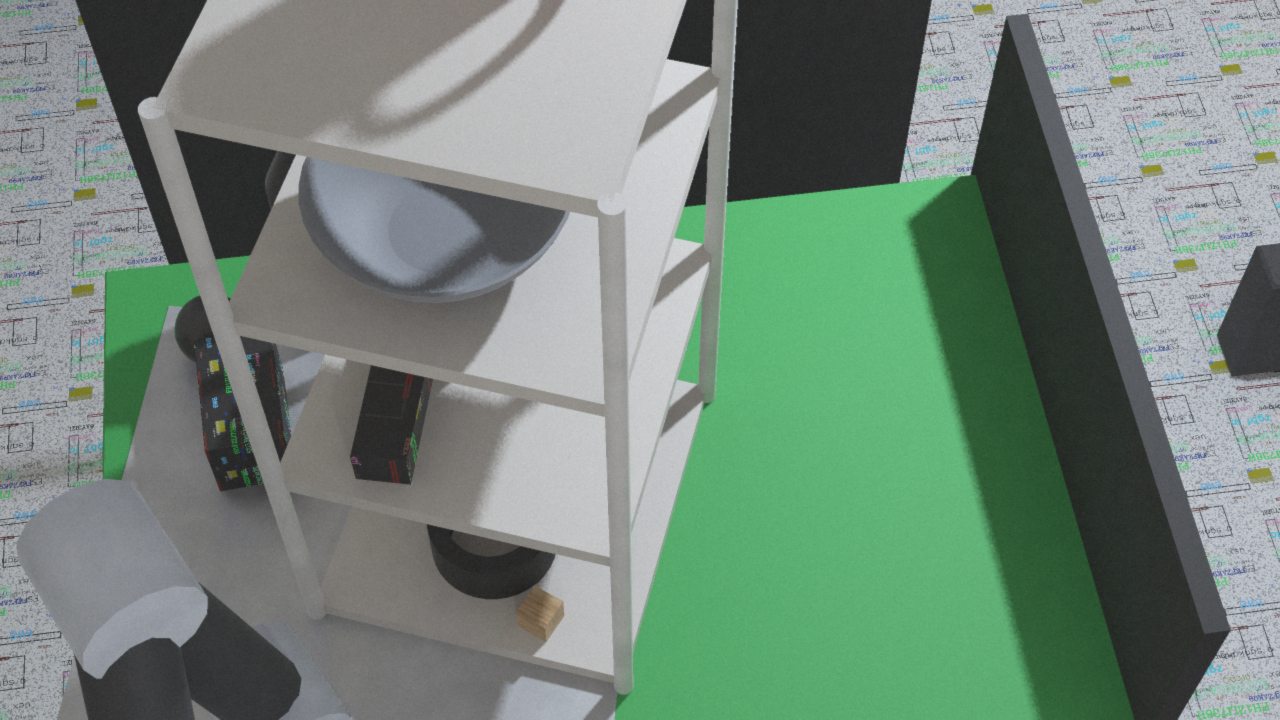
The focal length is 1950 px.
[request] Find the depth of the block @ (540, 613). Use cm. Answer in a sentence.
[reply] By my estimate, the block @ (540, 613) is 161cm from the camera.
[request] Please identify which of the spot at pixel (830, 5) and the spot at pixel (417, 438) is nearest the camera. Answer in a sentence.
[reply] Depth-wise, of the spot at pixel (830, 5) and the spot at pixel (417, 438), the nearer is the spot at pixel (417, 438).
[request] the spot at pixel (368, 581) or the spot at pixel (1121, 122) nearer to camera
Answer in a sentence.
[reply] Looking at the spot at pixel (368, 581) and the spot at pixel (1121, 122), the camera sits closer to the spot at pixel (368, 581).
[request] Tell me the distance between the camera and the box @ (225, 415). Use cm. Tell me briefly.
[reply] The camera sees the box @ (225, 415) at a depth of 168cm.
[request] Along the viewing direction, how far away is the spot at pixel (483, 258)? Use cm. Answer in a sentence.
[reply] The z-distance from the camera to the spot at pixel (483, 258) is 131cm.
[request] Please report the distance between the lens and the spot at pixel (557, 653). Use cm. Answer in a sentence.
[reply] The estimated depth of the spot at pixel (557, 653) from the camera is 162cm.
